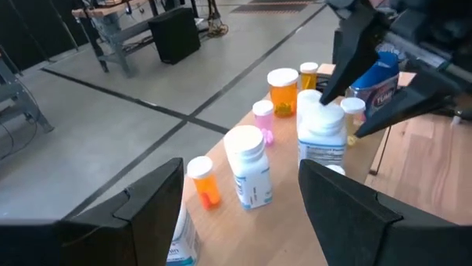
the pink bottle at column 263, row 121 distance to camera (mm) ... 334
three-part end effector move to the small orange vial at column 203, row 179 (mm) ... left: 31, then down: 83, then forward: 129
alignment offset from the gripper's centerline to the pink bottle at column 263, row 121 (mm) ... right: 42, then down: 52
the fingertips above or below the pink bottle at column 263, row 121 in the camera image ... below
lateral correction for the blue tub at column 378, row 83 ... right
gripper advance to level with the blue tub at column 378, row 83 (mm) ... 214
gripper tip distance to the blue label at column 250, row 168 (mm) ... 136
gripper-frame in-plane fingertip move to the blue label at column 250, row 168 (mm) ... right: 15, then down: 65
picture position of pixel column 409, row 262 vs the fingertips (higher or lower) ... lower
